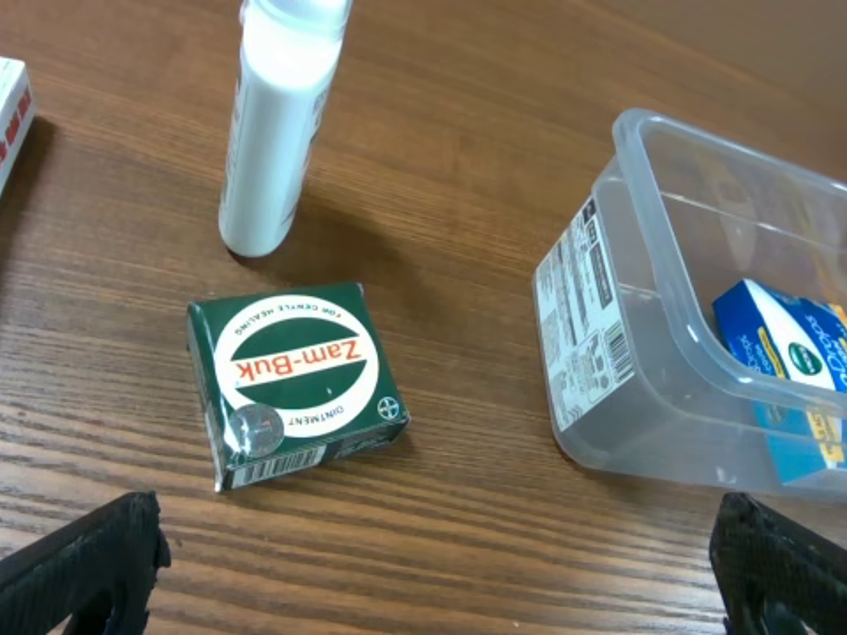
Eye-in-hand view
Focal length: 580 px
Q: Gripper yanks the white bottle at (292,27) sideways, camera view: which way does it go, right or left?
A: Right
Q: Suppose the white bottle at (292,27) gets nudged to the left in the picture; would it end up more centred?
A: No
